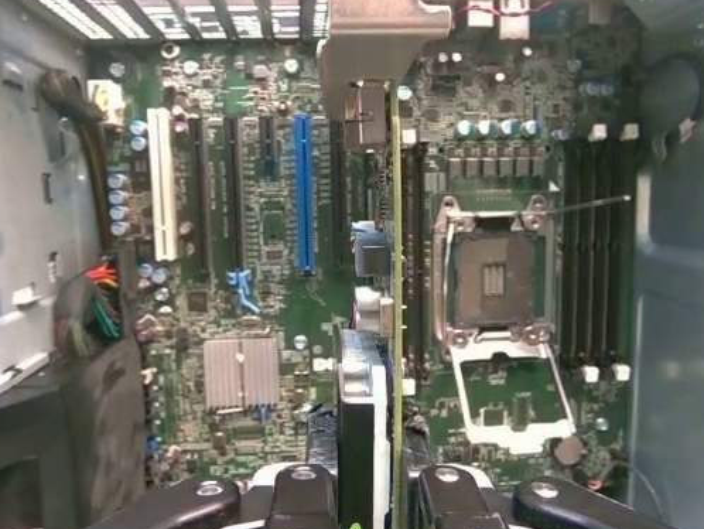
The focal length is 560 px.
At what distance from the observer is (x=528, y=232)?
0.345m

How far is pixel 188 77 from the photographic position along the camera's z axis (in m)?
0.321

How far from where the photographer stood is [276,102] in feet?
1.070

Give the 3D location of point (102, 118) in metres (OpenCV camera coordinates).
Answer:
(-0.128, -0.075, 0.280)

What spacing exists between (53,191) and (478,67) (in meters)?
0.246

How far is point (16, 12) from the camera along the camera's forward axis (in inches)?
9.32

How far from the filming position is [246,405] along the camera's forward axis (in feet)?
1.118

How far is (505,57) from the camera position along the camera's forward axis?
33.3cm

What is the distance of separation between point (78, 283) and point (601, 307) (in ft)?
1.007

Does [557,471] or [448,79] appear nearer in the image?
[448,79]

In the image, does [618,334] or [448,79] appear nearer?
[448,79]

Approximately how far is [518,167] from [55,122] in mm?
257

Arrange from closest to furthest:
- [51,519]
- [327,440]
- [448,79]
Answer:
1. [327,440]
2. [51,519]
3. [448,79]

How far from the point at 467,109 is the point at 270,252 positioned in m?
0.146

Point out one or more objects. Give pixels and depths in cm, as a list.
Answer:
- gpu (366, 426): 12.2 cm
- processor socket (495, 283): 34.9 cm

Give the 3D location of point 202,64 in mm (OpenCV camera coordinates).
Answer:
(-87, -117, 321)

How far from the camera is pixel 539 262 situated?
1.151 feet

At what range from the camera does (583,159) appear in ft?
1.128
